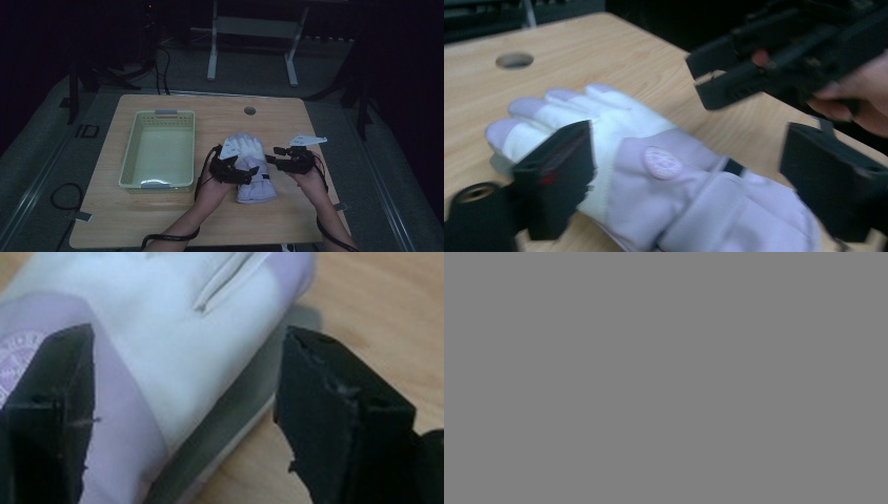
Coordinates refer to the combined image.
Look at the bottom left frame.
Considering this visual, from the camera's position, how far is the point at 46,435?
0.229 ft

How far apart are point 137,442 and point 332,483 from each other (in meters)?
0.072

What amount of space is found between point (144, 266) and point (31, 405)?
0.108 m

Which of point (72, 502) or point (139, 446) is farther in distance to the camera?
point (139, 446)

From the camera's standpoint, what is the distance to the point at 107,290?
0.523ft

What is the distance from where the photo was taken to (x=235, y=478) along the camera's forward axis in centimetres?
20.7

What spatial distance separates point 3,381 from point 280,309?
9.9 centimetres

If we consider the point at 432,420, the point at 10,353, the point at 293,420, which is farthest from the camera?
the point at 432,420

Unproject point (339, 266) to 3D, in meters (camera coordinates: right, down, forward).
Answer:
(0.064, -0.063, 0.276)

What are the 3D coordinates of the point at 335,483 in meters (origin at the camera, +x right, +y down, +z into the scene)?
(0.018, 0.017, 0.083)

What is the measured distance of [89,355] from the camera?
0.317 feet

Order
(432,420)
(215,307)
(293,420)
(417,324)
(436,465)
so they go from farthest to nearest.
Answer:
1. (417,324)
2. (432,420)
3. (215,307)
4. (293,420)
5. (436,465)

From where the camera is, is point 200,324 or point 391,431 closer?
point 391,431

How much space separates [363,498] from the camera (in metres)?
0.082

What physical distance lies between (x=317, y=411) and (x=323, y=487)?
0.013 meters

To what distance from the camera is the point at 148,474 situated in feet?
0.466

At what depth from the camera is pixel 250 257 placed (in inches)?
7.41

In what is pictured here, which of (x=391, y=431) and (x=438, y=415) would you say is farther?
(x=438, y=415)

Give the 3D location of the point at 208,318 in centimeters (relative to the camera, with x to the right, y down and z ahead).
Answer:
(-0.5, -2.0, 16.2)

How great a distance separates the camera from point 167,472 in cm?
18.2

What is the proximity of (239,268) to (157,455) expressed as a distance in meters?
0.081

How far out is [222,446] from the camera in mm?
196
